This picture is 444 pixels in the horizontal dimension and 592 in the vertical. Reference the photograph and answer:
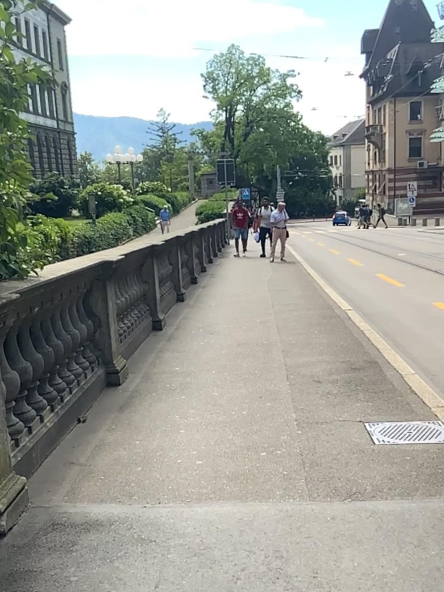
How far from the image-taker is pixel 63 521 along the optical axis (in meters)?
3.87

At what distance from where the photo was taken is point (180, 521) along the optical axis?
3.83 meters

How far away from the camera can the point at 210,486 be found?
14.1 feet

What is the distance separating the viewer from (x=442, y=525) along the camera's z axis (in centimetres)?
369

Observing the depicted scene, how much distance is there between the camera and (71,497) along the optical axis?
13.7 ft

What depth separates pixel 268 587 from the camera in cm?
314

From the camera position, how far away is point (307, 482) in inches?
171

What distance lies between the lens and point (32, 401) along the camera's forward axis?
4745 mm
